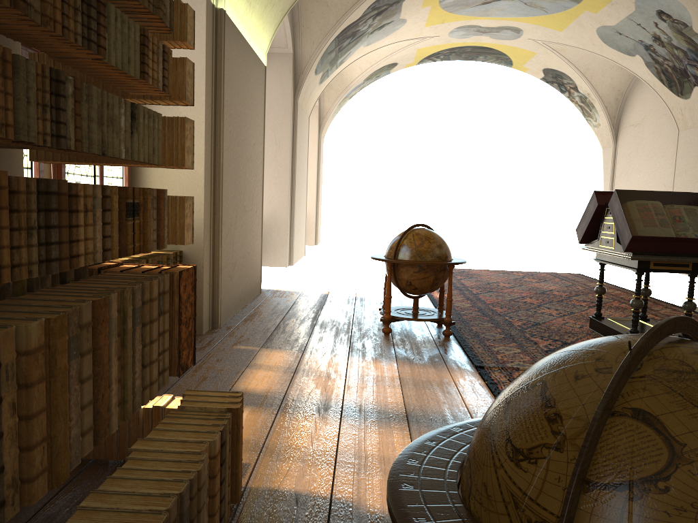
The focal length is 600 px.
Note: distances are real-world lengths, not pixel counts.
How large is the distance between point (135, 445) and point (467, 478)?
5.77 ft

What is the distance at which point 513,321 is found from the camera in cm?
896

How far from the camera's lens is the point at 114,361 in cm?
247

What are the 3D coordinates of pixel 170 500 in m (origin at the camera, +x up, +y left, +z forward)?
(-0.84, 0.66, 2.23)

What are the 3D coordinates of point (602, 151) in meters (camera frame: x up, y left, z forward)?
(4.81, -10.00, 23.79)

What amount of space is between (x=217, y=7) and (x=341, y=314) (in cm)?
451

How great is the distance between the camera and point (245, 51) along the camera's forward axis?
882 centimetres

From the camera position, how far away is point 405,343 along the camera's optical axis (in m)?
7.37

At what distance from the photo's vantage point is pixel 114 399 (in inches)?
97.7

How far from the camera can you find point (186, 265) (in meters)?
3.51

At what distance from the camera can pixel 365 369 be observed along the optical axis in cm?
617

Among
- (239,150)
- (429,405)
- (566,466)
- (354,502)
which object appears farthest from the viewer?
(239,150)

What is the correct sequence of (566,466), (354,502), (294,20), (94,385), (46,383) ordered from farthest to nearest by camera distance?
1. (294,20)
2. (354,502)
3. (94,385)
4. (46,383)
5. (566,466)

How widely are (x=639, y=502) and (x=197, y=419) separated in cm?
235

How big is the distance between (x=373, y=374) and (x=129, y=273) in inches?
131

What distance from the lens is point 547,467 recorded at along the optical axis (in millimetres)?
1232

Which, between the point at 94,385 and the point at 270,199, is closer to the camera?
the point at 94,385

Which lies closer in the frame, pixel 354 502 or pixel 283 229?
pixel 354 502

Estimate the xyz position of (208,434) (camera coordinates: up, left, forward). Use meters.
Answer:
(-0.76, 0.66, 2.85)

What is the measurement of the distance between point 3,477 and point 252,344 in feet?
17.5

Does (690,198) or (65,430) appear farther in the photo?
(690,198)

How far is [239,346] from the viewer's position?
689 cm

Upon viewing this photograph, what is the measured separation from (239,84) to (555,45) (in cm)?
1520
